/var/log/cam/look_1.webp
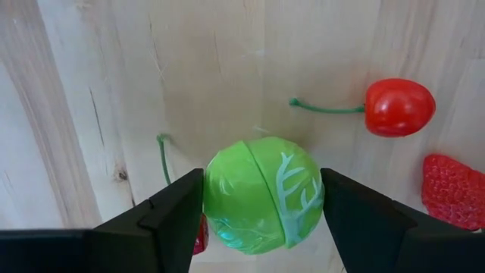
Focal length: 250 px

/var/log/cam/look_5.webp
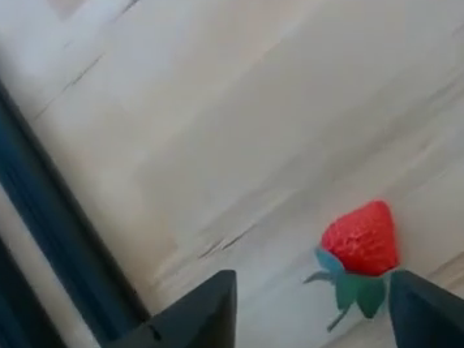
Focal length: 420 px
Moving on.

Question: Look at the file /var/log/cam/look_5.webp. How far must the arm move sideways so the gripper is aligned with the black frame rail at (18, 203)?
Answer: 14.6 centimetres to the left.

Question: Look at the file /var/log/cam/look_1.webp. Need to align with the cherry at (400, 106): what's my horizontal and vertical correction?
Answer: 4.9 centimetres to the right, then 3.5 centimetres up.

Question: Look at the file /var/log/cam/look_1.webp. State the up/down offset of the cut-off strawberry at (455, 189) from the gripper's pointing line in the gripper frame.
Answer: 0.3 centimetres down.

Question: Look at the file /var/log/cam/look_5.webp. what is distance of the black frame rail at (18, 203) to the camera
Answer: 21.4 centimetres.

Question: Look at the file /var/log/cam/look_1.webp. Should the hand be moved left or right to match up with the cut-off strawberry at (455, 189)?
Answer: Right.

